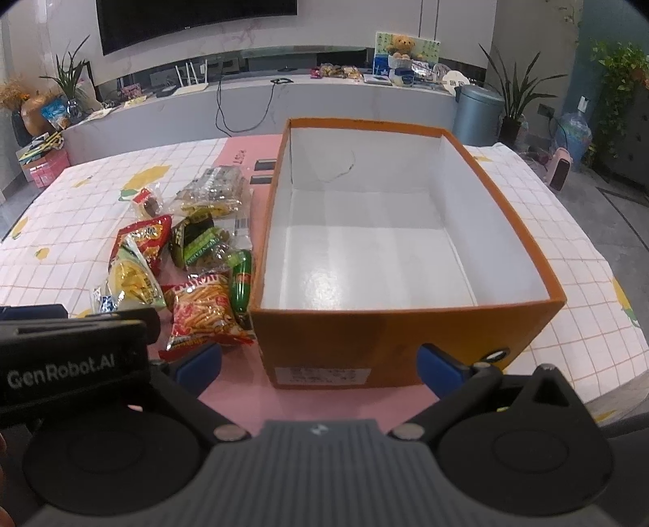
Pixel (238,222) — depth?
36.4 cm.
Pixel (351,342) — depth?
17.0 cm.
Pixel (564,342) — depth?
26.0 cm.
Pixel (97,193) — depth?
45.9 cm.
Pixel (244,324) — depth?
24.2 cm.
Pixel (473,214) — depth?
29.7 cm.
